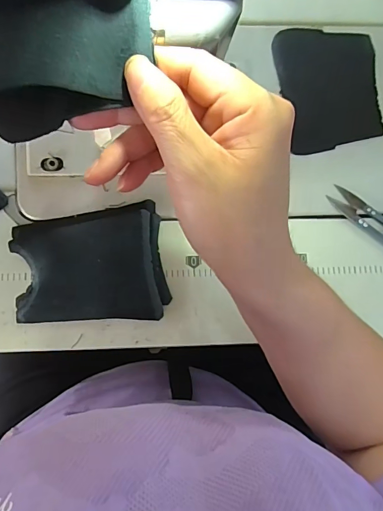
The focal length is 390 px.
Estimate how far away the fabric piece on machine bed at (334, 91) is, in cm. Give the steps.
Edge pixels: (307, 28), (331, 150)
True size ≈ 11.7 cm
Size in pixels = √((331 - 307)² + (150 - 28)²) = 124 px
Depth = focal length · true size / size in pixels = 390 · 11.7 / 124 = 36.8 cm
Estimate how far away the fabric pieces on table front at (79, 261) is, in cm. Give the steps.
Edge pixels: (10, 251), (159, 252)
True size ≈ 13.1 cm
Size in pixels = √((159 - 10)² + (252 - 251)²) = 149 px
Depth = focal length · true size / size in pixels = 390 · 13.1 / 149 = 34.3 cm
